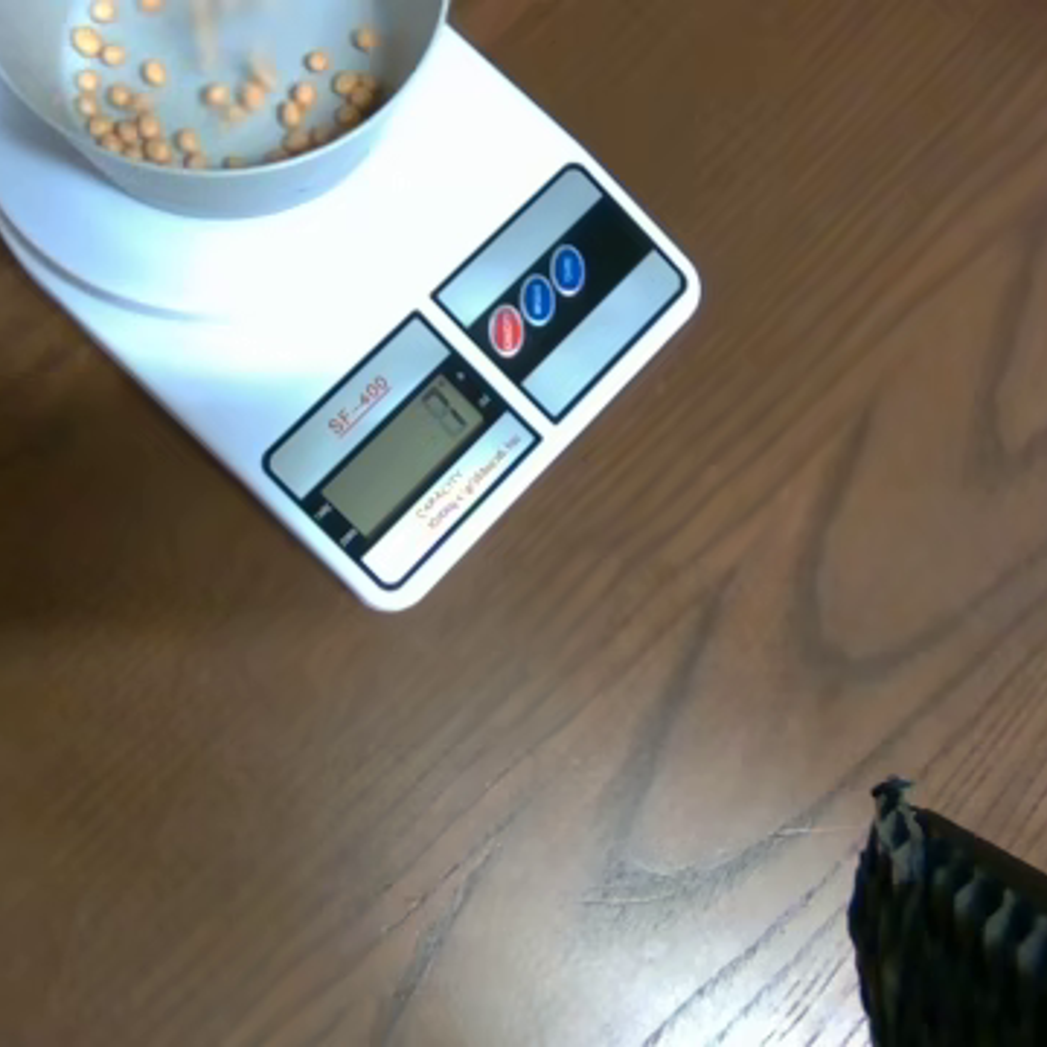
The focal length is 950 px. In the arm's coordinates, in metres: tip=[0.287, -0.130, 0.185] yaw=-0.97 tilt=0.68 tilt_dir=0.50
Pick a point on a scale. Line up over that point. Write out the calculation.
Scale: at (388, 335)
Where the gripper would land: (361, 774)
Offset right in the picture ~ 0.004 m
Offset up in the picture ~ 0.129 m
Picture right, in the arm's axes = (cos(yaw), sin(yaw)) = (cos(-0.97), sin(-0.97)) = (0.565, -0.825)
Picture up, in the arm's axes = (-sin(yaw), cos(yaw)) = (0.825, 0.565)
Move = offset right * picture right + offset up * picture up = 0.004 * (0.565, -0.825) + 0.129 * (0.825, 0.565) = (0.109, 0.070) m
Goal = tip + move = (0.287, -0.130) + (0.109, 0.070) = (0.396, -0.060) m
Distance to move = sqrt(0.109**2 + 0.070**2) = 0.130 m
Lined up before moving (within 0.02 m)? 0.130 >= 0.02, so no
